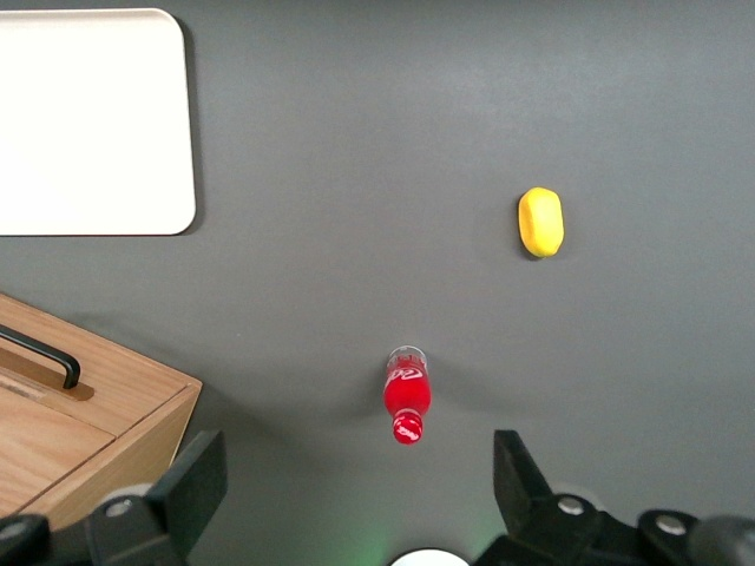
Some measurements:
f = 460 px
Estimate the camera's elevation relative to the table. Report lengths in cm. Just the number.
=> 58.1
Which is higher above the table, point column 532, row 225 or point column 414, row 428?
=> point column 414, row 428
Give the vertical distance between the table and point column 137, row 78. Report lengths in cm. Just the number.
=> 0.0
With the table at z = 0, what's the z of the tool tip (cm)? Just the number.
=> 43.6
